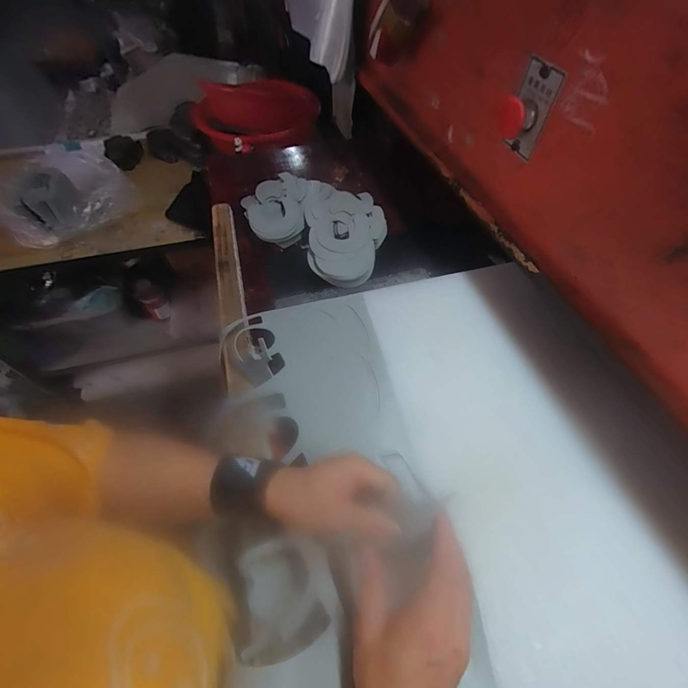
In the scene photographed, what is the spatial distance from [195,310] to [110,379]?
432mm

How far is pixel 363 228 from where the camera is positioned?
22.92 inches

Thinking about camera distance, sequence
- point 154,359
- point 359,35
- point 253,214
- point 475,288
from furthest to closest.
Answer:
point 154,359 > point 359,35 > point 253,214 > point 475,288

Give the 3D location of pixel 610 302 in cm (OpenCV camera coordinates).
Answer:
(27.7, -4.3, 35.4)

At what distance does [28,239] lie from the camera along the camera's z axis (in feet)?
3.04

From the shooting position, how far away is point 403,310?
48.1 centimetres

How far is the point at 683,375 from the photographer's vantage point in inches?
12.02

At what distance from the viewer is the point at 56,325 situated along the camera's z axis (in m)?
1.20

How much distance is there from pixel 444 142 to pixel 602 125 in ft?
0.93

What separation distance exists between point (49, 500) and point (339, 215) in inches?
21.31

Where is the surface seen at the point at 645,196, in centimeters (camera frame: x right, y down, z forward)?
(26.4, -12.9, 29.8)

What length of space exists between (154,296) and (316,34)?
981mm

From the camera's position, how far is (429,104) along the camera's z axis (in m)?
0.58

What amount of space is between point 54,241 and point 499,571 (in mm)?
1233

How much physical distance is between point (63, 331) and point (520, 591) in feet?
4.89

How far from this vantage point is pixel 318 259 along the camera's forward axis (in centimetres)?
55.1

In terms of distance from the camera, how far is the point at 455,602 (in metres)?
0.23

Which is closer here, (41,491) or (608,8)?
(41,491)

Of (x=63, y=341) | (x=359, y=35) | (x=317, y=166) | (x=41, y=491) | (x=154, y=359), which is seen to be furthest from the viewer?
(x=154, y=359)

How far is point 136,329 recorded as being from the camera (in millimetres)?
1319

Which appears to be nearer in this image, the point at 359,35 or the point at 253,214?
the point at 253,214

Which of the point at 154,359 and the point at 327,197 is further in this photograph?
the point at 154,359

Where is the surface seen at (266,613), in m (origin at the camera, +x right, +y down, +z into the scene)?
(-0.069, 0.242, 0.305)
